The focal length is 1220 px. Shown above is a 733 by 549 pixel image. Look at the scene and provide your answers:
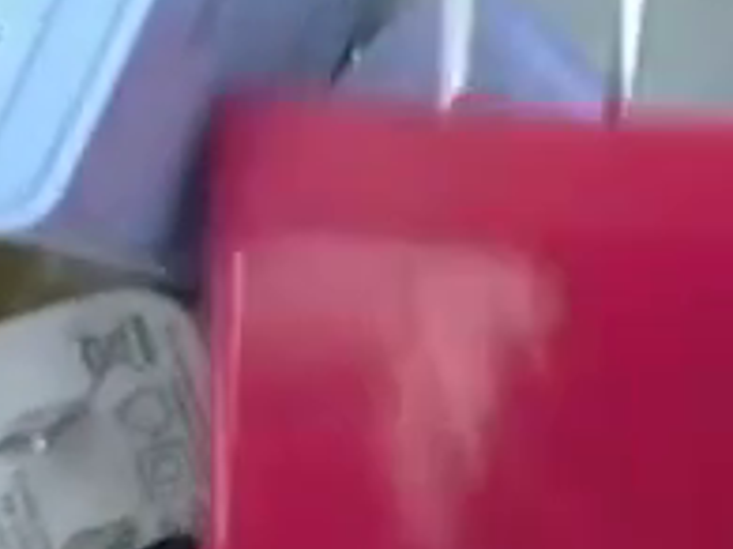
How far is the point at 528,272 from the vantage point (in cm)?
8.7

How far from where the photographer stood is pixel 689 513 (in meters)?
0.086

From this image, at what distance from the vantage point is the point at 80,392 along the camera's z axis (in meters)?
0.114

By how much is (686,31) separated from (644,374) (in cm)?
8.0

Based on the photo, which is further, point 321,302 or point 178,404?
point 178,404

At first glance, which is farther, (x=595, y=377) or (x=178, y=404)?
(x=178, y=404)

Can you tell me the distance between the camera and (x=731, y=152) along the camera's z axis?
3.39 inches

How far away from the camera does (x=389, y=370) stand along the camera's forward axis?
0.290 feet

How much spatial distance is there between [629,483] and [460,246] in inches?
0.82

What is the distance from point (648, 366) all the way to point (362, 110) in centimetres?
2.7

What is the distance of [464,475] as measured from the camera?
3.45 inches

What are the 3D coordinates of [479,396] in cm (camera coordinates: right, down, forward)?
(0.8, 0.9, 8.7)

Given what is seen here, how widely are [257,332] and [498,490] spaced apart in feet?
0.069

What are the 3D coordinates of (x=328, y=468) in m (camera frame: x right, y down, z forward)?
(-0.003, 0.014, 0.089)

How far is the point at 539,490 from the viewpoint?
8.7cm

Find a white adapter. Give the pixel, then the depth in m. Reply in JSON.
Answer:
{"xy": [46, 479], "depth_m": 0.114}

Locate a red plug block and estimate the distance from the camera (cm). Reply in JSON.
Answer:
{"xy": [505, 426], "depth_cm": 8.7}

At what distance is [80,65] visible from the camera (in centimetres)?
7.5
